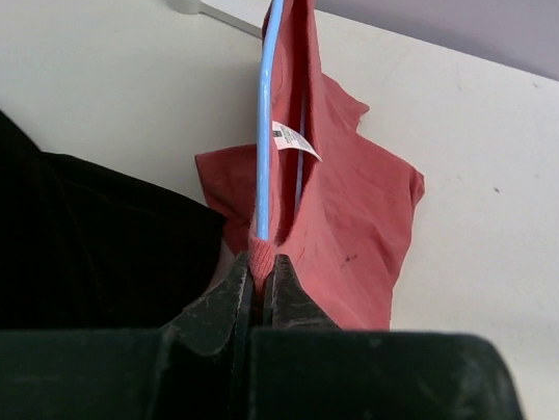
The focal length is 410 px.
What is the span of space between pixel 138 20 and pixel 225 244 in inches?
12.88

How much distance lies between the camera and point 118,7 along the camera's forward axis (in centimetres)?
54.2

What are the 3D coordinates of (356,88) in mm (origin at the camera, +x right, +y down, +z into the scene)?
(107, -166, 563)

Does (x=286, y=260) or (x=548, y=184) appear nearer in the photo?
(x=286, y=260)

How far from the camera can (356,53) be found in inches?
22.96

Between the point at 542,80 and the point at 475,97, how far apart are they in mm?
133

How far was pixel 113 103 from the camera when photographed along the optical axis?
1.627 feet

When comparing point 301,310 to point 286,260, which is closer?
point 301,310

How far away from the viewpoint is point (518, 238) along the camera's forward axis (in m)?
0.528

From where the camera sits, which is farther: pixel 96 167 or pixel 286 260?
pixel 96 167

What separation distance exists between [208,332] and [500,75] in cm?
68.1

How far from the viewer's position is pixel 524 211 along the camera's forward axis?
0.543 metres

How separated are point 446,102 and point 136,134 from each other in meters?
0.424

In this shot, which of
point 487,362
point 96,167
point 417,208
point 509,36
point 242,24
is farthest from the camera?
point 509,36

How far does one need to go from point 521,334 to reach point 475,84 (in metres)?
0.355

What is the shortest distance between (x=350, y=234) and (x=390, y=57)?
0.313m

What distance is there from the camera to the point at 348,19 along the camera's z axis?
2.033 ft

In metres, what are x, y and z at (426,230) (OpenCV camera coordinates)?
(0.184, 0.025, 0.509)

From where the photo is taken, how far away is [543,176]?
56.8 cm

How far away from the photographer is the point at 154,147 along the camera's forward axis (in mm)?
486

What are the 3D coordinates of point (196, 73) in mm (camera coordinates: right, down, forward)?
(-107, -176, 529)

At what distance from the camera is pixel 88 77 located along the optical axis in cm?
50.1

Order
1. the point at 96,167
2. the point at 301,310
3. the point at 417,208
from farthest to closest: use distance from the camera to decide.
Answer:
1. the point at 417,208
2. the point at 96,167
3. the point at 301,310
